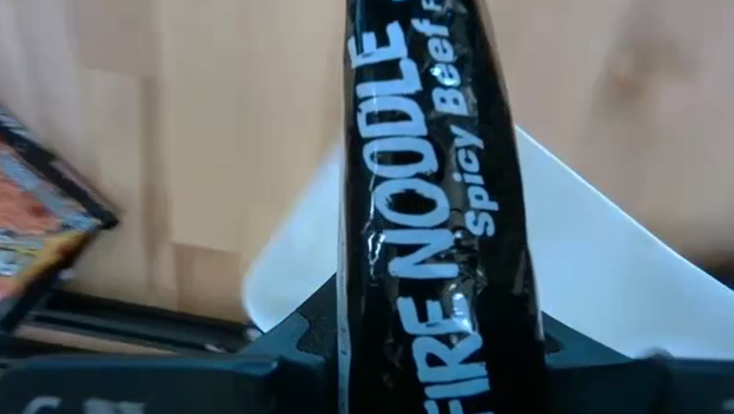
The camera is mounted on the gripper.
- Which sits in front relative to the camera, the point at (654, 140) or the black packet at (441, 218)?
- The black packet at (441, 218).
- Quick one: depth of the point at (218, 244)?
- Roughly 25.4 cm.
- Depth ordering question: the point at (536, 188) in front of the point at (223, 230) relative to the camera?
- Yes.
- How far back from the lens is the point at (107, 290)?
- Roughly 27.7 cm.
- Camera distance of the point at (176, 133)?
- Roughly 22.7 cm.
